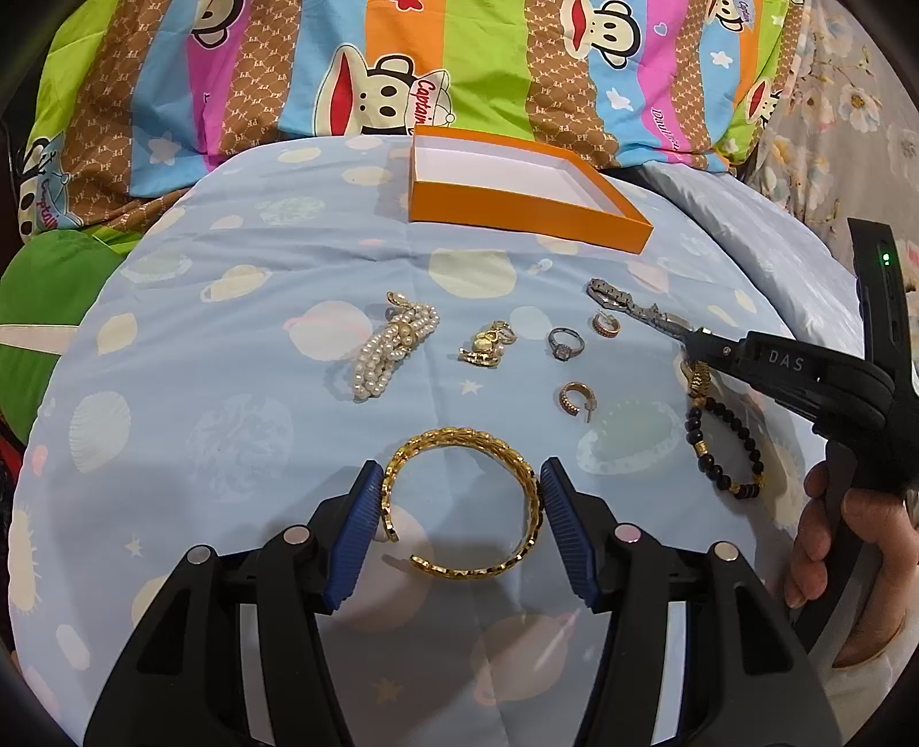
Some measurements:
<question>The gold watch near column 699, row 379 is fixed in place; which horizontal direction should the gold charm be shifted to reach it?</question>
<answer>right</answer>
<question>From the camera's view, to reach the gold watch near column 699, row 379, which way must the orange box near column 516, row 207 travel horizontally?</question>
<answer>right</answer>
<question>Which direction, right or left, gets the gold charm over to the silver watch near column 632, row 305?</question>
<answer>right</answer>
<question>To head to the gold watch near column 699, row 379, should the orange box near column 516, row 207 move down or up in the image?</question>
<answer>down</answer>
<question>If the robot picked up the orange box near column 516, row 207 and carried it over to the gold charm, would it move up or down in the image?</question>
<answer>down</answer>
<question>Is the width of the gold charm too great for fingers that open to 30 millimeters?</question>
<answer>No</answer>
